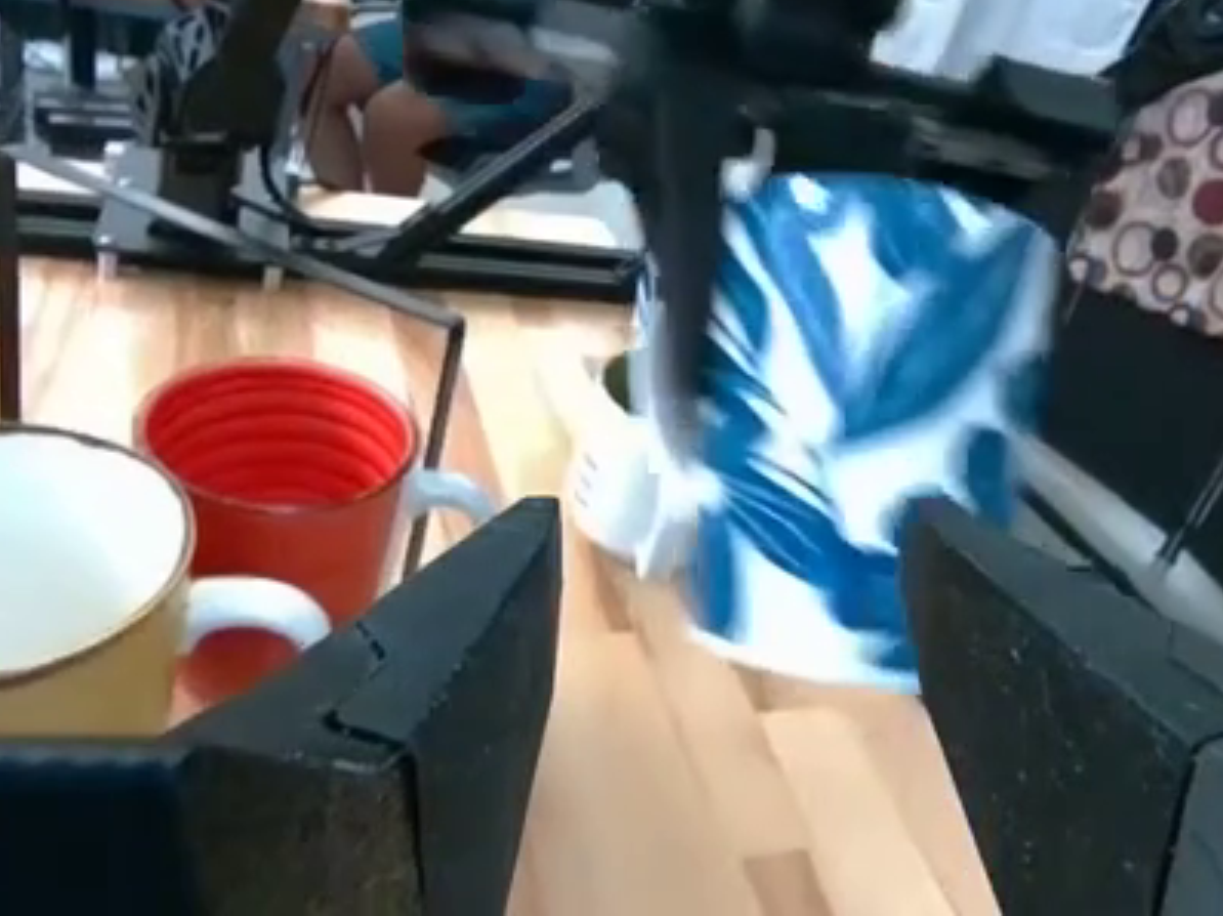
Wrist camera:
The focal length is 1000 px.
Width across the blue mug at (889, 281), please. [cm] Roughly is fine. 7
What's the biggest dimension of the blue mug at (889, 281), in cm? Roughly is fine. 11
